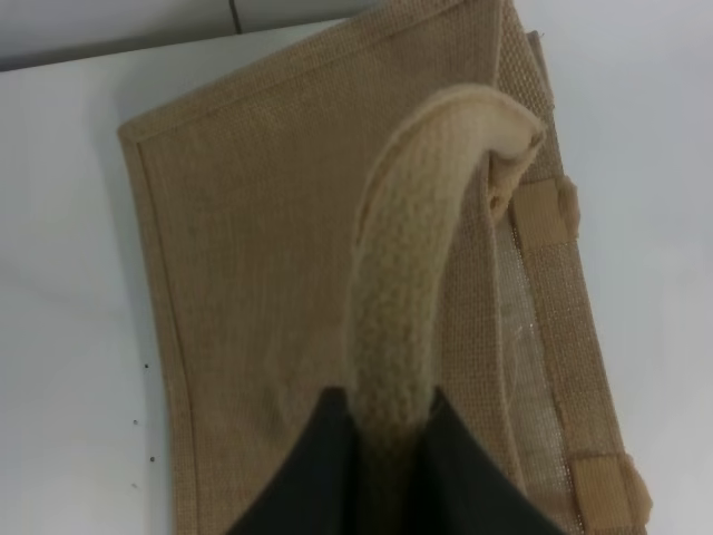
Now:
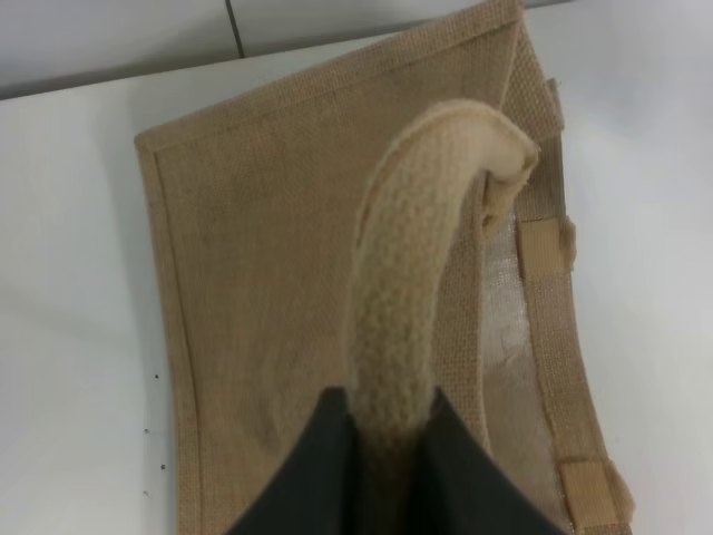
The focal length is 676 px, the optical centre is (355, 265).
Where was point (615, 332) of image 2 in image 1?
[622, 328]
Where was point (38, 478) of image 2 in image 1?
[23, 469]
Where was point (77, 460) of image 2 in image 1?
[63, 451]
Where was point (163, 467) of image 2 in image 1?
[152, 460]
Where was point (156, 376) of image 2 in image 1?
[146, 365]
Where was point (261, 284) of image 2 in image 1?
[255, 273]
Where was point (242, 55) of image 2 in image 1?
[238, 30]
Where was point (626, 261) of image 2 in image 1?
[635, 254]
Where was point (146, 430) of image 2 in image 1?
[135, 421]
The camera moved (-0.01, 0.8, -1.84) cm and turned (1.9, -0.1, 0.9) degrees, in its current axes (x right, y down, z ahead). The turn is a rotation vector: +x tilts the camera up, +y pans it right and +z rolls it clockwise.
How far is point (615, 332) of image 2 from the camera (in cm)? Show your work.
Same point in image 1: (622, 328)
Lens distortion: small
Without the rotation = (622, 328) rotated by (-1.9, 0.1, -0.9) degrees = (625, 347)
Disparity in y = 347 - 332 = 15 px
Pixels from centre = 347 - 265 = 82 px
Depth = (focal length * move down - pixels from centre * move ahead) / disparity = (676 * 0.8 - 82 * (-1.84)) / 15 = (540.8 - (-150.88)) / 15 = 691.68 / 15 = 46.1 cm
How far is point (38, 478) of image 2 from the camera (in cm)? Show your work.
Same point in image 1: (23, 469)
Lens distortion: small
Without the rotation = (23, 469) rotated by (-1.9, 0.1, -0.9) degrees = (24, 499)
Disparity in y = 499 - 478 = 21 px
Pixels from centre = 499 - 265 = 234 px
Depth = (focal length * move down - pixels from centre * move ahead) / disparity = (676 * 0.8 - 234 * (-1.84)) / 21 = (540.8 - (-430.56)) / 21 = 971.36 / 21 = 46.3 cm
